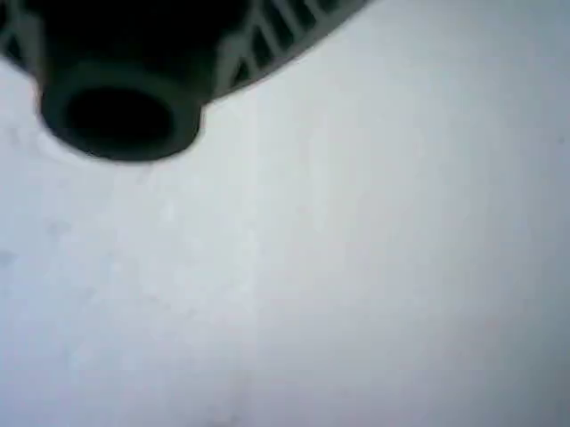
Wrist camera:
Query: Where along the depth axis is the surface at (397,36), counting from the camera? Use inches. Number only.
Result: 7.7
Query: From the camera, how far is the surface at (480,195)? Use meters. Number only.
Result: 0.218
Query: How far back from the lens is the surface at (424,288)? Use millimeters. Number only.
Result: 236
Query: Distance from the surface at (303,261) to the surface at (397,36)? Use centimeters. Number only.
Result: 12.8
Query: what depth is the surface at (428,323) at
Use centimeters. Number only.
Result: 24.2
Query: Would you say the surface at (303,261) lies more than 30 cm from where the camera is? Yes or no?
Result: no
